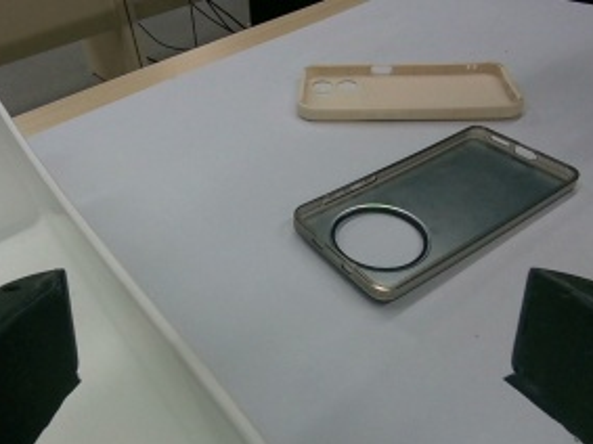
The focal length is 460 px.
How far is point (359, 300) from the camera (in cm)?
23.5
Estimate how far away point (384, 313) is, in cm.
22.8
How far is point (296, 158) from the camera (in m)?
0.329
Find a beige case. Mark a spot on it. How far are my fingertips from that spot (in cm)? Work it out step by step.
Where the fingertips would meet: pixel (296, 281), depth: about 11.4 cm
Beige case: pixel (348, 91), depth: about 39.0 cm
Ahead = object depth - fingertip depth = 39.0 - 11.4 = 27.6 cm
Right of the fingertips: about 6.9 cm
Down from the fingertips: about -14.5 cm
Total distance = sqrt(ahead^2 + right^2 + down^2) = sqrt(27.6^2 + 6.9^2 + (-14.5)^2) = 31.9 cm
